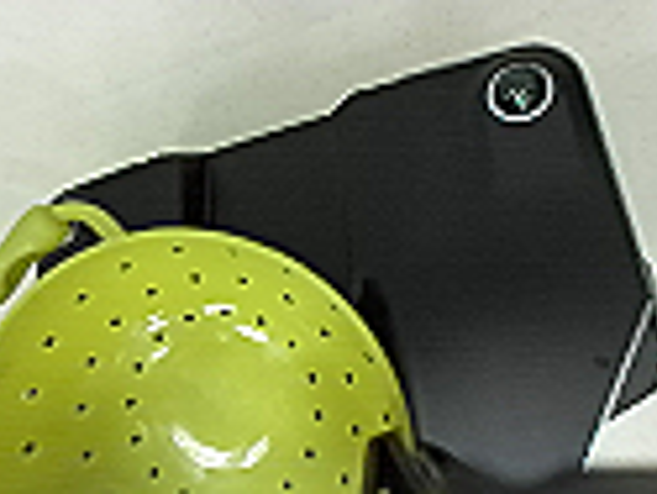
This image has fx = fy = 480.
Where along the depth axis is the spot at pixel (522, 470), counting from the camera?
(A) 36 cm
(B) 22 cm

(A)

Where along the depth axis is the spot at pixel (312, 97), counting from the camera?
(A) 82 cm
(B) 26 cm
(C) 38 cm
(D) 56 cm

(A)

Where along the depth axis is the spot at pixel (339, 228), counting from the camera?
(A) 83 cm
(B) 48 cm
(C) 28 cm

(B)

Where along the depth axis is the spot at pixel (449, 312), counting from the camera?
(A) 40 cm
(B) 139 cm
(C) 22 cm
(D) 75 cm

(A)

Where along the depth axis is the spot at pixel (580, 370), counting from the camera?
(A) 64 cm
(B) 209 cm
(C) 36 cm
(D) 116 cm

(C)

